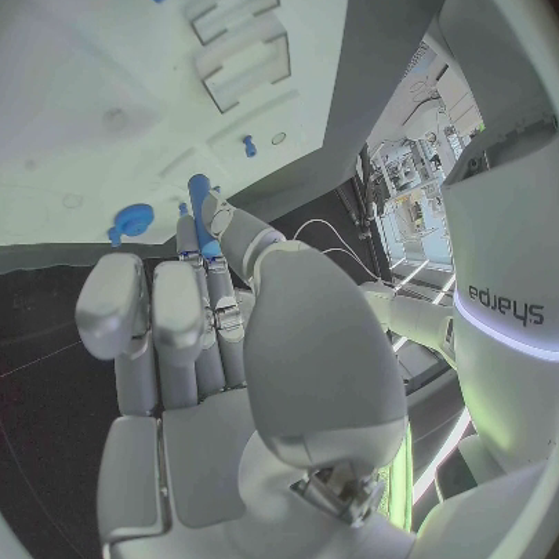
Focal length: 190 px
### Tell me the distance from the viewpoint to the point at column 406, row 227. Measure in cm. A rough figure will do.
298 cm

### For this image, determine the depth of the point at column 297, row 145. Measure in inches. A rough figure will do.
11 in

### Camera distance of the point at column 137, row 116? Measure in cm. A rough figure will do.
10 cm

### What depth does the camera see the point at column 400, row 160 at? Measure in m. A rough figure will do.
2.83 m

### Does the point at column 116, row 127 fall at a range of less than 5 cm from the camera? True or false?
false

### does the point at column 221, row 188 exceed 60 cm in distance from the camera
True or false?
false

